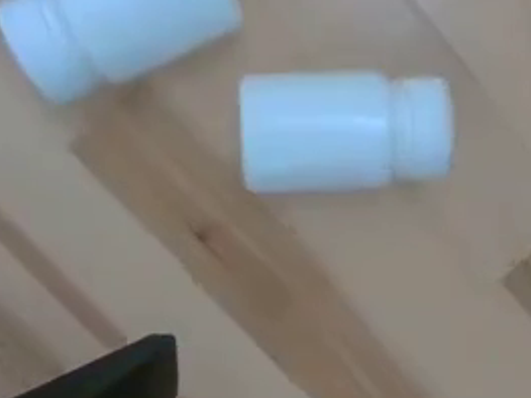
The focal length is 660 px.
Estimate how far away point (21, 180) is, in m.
0.241
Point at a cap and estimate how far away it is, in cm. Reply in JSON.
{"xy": [45, 49], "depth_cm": 20.2}
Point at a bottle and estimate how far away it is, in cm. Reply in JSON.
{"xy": [346, 132], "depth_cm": 21.5}
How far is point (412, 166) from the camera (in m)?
0.225
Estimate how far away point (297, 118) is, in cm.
21.3
